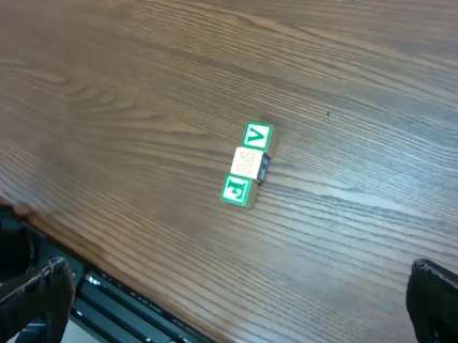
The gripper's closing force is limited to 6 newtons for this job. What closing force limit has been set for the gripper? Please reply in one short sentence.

The closing force is limited to 6 newtons.

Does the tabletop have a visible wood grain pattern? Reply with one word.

Yes

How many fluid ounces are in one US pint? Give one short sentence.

One US pint contains 16 US fluid ounces.

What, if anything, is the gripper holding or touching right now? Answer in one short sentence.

The gripper doesn't appear to be holding or touching anything.

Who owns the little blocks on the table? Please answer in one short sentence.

I can't tell from the photo who owns the blocks.

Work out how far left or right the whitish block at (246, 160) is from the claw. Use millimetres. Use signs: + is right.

7

